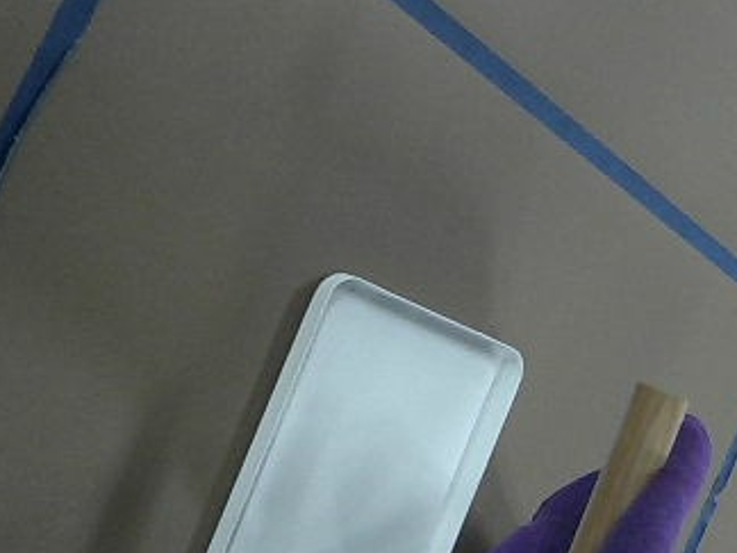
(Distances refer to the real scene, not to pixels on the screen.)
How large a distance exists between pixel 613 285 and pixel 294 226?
0.559 ft

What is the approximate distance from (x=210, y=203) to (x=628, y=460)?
0.514ft

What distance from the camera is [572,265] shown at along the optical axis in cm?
45.4

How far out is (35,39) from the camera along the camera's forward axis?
307mm

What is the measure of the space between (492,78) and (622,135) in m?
0.08

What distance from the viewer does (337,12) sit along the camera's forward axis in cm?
36.3

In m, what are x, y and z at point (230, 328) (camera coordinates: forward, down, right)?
(0.363, 0.018, -0.047)

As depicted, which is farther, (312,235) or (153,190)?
(312,235)

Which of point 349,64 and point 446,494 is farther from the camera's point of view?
point 446,494

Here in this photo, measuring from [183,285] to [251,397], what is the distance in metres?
0.05

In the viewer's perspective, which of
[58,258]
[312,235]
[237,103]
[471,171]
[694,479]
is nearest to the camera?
[694,479]

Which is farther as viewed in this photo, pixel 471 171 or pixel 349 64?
pixel 471 171

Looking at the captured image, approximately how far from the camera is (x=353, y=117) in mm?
375

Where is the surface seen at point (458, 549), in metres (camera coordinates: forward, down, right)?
(0.447, 0.116, 0.038)

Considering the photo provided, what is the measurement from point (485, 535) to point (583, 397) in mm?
76

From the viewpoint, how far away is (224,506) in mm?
375

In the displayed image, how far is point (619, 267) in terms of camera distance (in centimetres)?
47.3

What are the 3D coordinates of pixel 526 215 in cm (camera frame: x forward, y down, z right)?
(43.3, -2.5, 6.4)

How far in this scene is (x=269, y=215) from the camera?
1.190ft

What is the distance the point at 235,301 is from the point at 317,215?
0.04 meters

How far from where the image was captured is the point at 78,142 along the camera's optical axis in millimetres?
320

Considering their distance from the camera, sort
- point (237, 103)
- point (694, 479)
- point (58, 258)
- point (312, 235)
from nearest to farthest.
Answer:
point (694, 479)
point (58, 258)
point (237, 103)
point (312, 235)

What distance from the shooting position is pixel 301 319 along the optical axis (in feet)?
1.24
